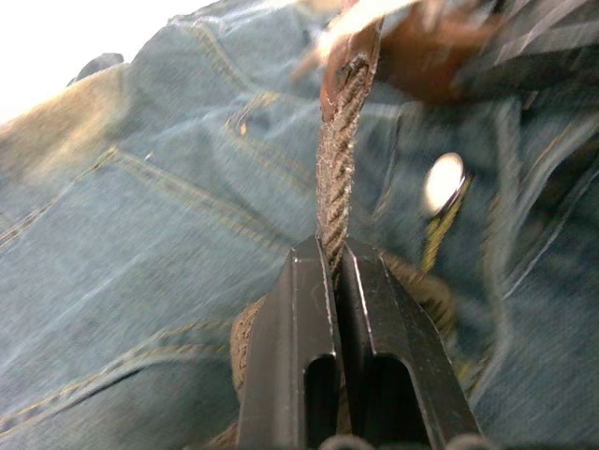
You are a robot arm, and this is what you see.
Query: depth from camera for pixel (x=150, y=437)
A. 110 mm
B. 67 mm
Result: A
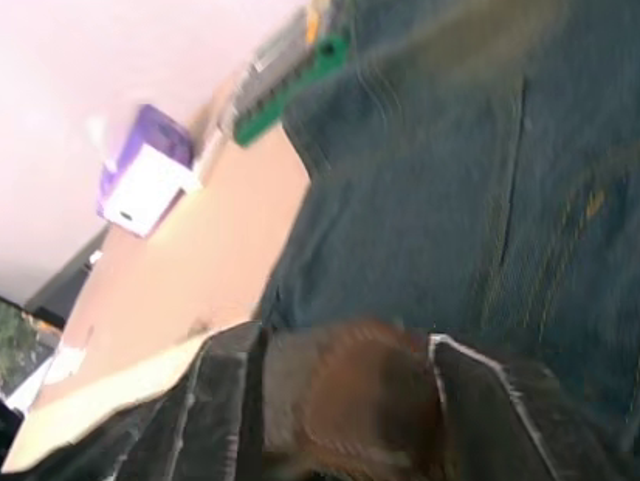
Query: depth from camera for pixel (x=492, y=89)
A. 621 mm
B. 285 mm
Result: B
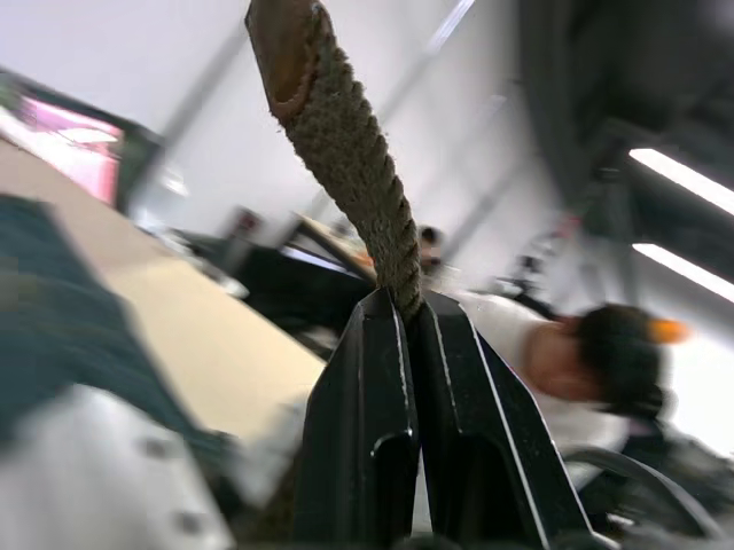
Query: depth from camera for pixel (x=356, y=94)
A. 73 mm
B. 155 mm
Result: A
